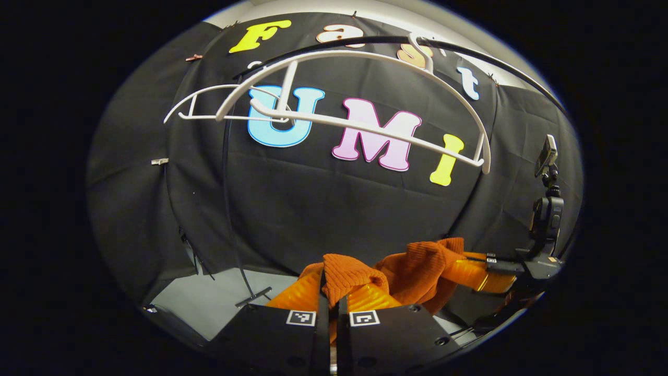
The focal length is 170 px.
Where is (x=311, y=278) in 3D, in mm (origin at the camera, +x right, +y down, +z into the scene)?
(-16, 70, 103)

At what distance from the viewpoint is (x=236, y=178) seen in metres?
0.725

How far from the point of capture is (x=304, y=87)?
549 mm

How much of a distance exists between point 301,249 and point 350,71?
1.074 metres

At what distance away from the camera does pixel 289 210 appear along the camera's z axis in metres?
0.795

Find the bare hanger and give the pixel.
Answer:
[360, 125]

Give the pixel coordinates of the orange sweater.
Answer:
(417, 263)

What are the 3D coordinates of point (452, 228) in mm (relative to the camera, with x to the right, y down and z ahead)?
(794, 275, 886)

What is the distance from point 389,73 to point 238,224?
121.1 cm

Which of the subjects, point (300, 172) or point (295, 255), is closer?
point (300, 172)

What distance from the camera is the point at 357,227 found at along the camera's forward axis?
0.831 meters

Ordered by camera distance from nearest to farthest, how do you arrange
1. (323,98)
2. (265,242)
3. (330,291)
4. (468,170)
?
1. (330,291)
2. (323,98)
3. (468,170)
4. (265,242)

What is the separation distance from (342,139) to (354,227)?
49.1 centimetres

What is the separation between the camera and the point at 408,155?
67.0 cm

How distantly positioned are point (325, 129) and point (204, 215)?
37.00 inches

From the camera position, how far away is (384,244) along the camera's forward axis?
2.888 ft

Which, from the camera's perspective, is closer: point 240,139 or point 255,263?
point 240,139

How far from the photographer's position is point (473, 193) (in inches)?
30.33

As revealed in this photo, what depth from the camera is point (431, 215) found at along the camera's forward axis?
0.806 m
